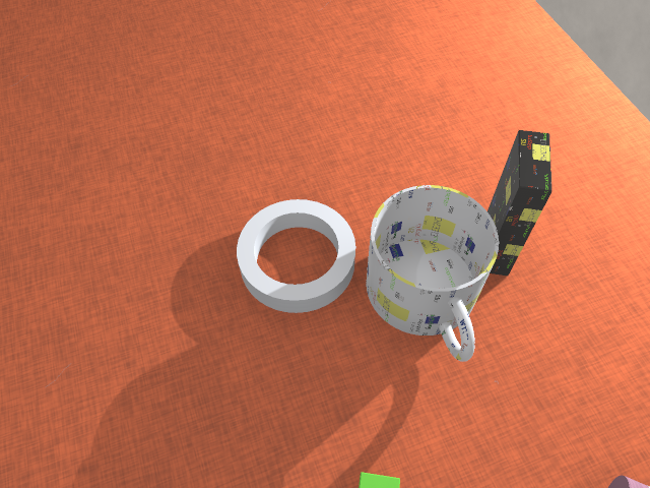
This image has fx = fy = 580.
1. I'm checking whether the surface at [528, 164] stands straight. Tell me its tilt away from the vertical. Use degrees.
90 degrees
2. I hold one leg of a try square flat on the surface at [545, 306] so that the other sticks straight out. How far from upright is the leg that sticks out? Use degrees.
0 degrees
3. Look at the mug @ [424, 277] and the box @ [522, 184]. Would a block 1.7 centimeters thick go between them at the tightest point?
no
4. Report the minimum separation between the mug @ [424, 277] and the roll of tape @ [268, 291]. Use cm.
1.2 centimeters
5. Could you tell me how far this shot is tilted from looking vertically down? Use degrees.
33 degrees
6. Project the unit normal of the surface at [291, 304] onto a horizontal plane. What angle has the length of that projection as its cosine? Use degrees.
2 degrees
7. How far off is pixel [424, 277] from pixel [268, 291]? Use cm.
14.2 centimeters
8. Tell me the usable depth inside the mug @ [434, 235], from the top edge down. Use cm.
7.8 centimeters
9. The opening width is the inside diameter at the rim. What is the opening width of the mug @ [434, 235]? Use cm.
9.5 centimeters
